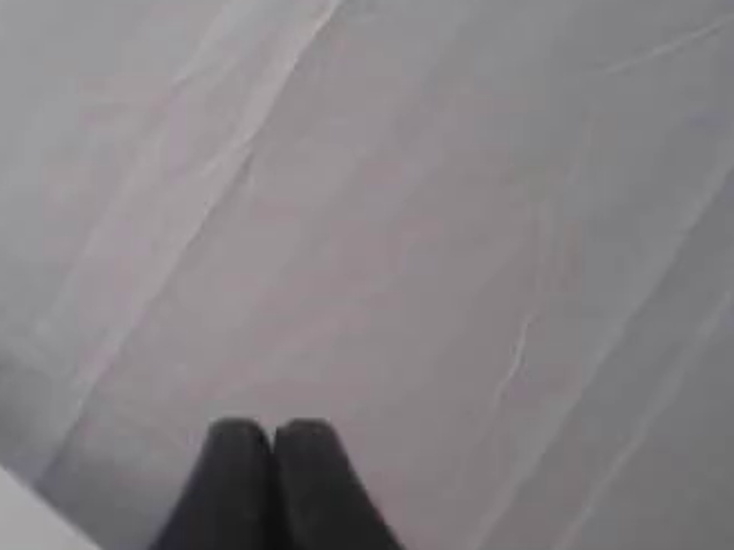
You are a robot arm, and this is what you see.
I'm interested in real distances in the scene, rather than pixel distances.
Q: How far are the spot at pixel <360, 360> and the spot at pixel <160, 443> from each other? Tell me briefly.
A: ~15.5 cm
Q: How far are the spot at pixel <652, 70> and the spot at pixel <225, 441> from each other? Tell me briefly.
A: ~68.2 cm
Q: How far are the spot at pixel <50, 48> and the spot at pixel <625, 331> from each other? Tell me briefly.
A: ~43.8 cm
